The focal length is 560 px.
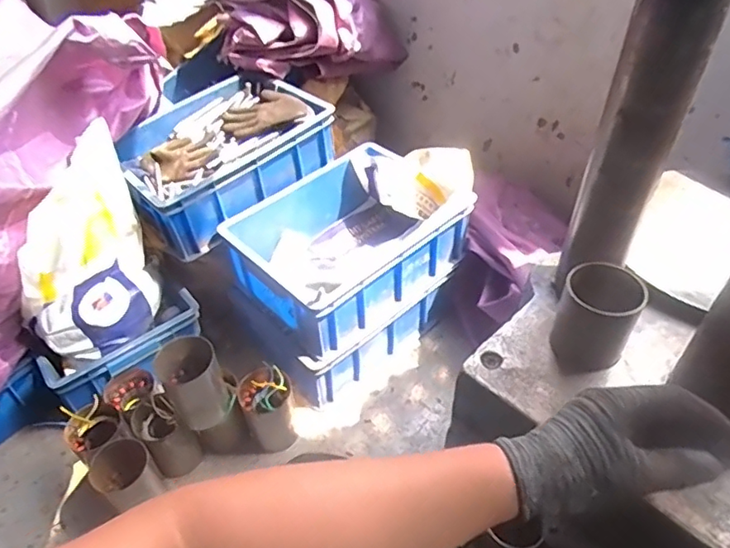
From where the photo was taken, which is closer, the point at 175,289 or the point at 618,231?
the point at 618,231

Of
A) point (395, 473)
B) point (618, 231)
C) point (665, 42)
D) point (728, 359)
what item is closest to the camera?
point (395, 473)

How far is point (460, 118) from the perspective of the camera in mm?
1355

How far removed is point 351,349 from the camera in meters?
1.00

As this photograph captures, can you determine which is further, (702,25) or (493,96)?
(493,96)

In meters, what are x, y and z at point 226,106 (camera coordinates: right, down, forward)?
(-0.291, -0.353, 1.164)

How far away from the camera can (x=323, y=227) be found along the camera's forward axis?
1.20 m

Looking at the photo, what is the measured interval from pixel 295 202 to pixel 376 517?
2.627 feet

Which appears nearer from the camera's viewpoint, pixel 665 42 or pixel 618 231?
pixel 665 42

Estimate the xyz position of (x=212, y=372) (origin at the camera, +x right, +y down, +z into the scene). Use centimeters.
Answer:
(-23.3, 15.0, 84.5)

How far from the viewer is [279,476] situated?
1.270ft

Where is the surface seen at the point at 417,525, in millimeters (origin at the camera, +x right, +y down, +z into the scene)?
(36, 177, 400)

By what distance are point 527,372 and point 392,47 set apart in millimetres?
1021

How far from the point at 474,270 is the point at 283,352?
434 millimetres

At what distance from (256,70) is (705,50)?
922 mm

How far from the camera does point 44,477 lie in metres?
0.98

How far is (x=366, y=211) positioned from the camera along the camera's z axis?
1218 mm

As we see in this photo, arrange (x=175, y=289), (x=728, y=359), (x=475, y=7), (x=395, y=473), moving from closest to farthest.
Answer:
(x=395, y=473) < (x=728, y=359) < (x=175, y=289) < (x=475, y=7)

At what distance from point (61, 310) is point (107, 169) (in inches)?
9.99

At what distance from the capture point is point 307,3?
1.10 meters

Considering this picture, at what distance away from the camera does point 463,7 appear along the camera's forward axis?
1.22 metres

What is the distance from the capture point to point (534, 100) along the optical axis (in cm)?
123.2

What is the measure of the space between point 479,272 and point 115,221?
0.71 m
